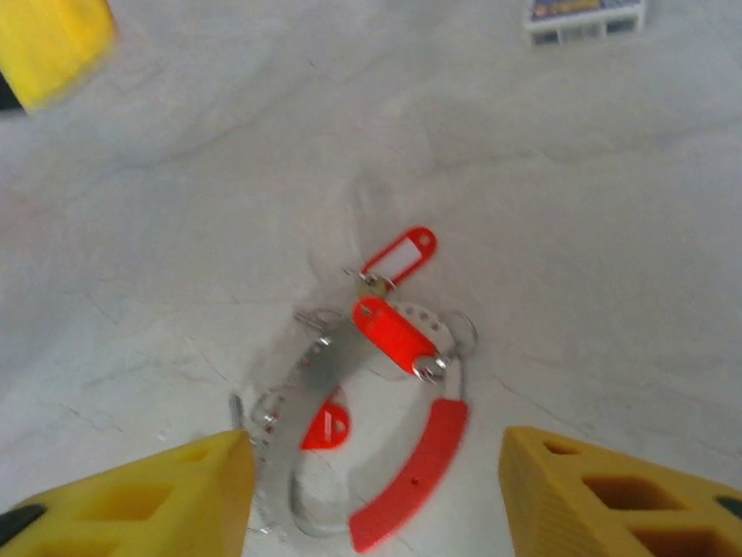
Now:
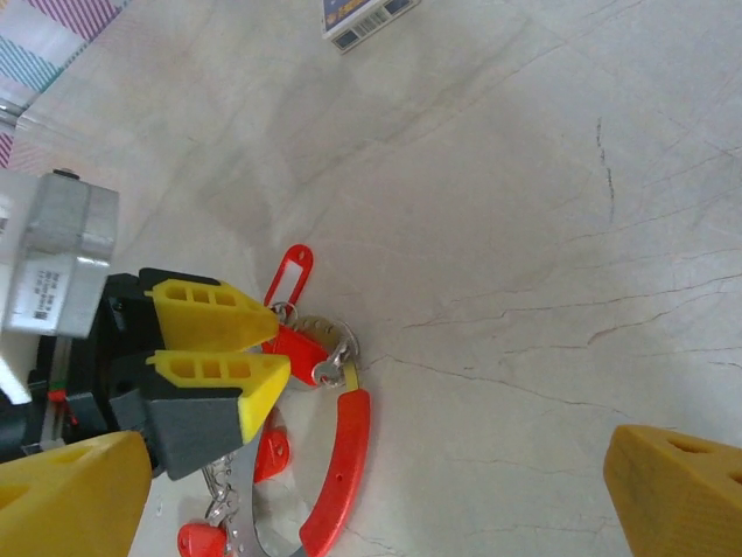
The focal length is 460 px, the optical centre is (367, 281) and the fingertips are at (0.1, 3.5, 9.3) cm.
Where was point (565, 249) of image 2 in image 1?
[738, 348]
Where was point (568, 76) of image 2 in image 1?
out of view
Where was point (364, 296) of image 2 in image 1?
[486, 308]
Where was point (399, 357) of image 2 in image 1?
[510, 386]
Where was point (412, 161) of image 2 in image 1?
[583, 194]
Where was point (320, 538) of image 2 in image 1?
[369, 535]
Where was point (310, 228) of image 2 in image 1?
[439, 215]
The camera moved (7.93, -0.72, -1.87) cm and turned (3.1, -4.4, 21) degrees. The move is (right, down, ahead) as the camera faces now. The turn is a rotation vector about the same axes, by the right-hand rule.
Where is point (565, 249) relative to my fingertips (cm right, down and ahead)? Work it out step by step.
Same point in image 1: (738, 348)
Lens distortion: small
With the camera's turn undone = (738, 348) rotated by (-3.1, 4.4, -21) degrees = (804, 224)
Parallax in x = 804 - 565 = 239 px
Pixels from centre = 804 - 367 = 437 px
Depth = (focal length × move right - pixels from centre × move ahead) / parallax = (460 × 7.93 - 437 × (-1.87)) / 239 = (3647.8 - (-817.19)) / 239 = 4464.99 / 239 = 18.7 cm
Right of the camera = (x - centre x) × depth / focal length = (565 - 367) × 18.7 / 460 = 8.0 cm
Down from the camera = (y - centre y) × depth / focal length = (249 - 281) × 18.7 / 460 = -1.3 cm
Offset = (right, down, depth) - fingertips = (8.0, -1.3, 18.7) - (0.1, 3.5, 9.3) = (7.9, -4.8, 9.4) cm
Is that point where the fingertips would close? no
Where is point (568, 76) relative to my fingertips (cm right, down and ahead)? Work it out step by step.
Same point in image 1: out of view, so can't triangulate
Depth ≈ 19.7 cm
Right of the camera ≈ 8.7 cm
Down from the camera ≈ -8.9 cm
Offset = (right, down, depth) - fingertips = (8.7, -8.9, 19.7) - (0.1, 3.5, 9.3) = (8.6, -12.4, 10.4) cm
Is that point where the fingertips would close? no
